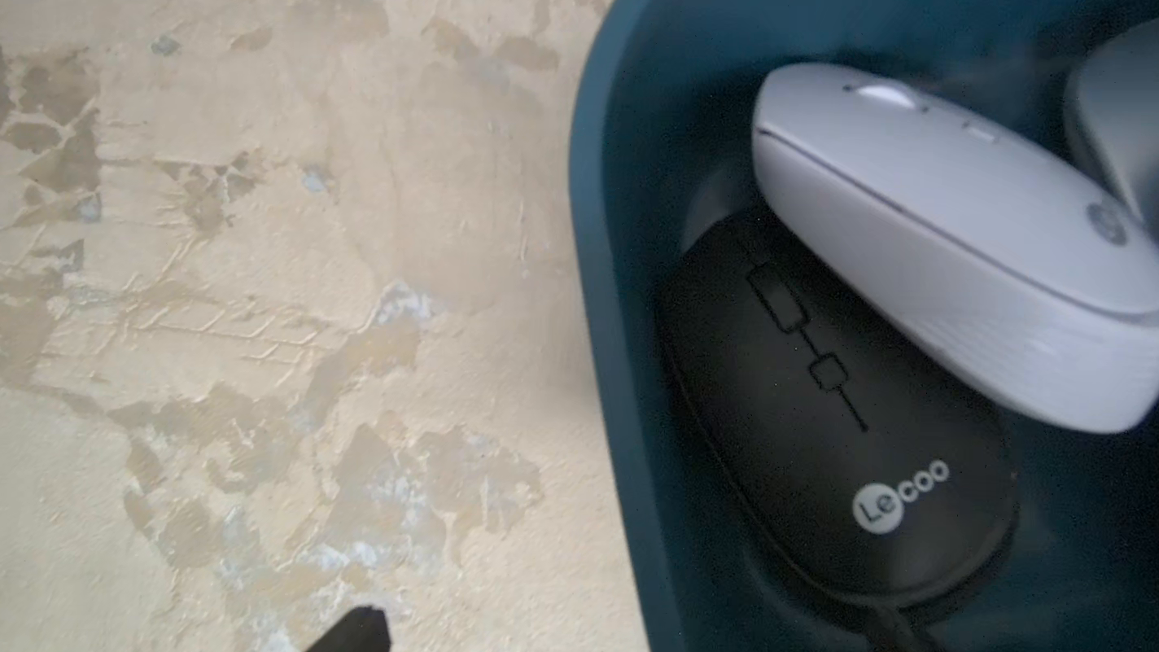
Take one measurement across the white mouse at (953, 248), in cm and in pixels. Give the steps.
Physical size ~ 4.2 cm
Edges: (900, 326), (1029, 141)
Size in pixels = sqrt((1029 - 900)**2 + (326 - 141)**2) = 226 px
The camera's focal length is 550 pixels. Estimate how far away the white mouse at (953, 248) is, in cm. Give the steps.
Distance from the camera = focal length * physical size / size in pixels = 550 * 4.2 / 226 = 10.2 cm
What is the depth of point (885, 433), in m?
0.11
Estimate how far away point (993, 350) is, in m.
0.10
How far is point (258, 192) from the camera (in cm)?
17.2
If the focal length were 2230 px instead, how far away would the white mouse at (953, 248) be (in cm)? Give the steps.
Distance from the camera = focal length * physical size / size in pixels = 2230 * 4.2 / 226 = 41.4 cm
